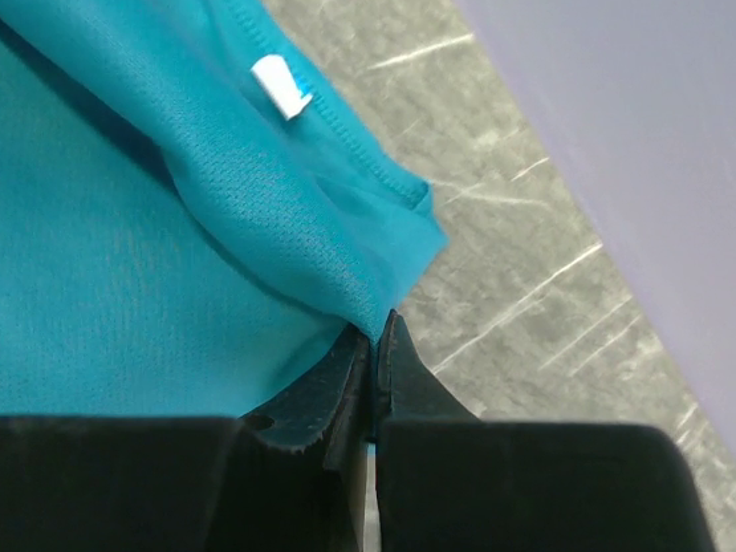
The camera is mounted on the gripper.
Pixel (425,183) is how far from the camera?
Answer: approx. 24.0 cm
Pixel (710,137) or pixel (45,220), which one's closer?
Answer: pixel (45,220)
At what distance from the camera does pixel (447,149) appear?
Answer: approx. 26.5 cm
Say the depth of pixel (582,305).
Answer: approx. 31.5 cm
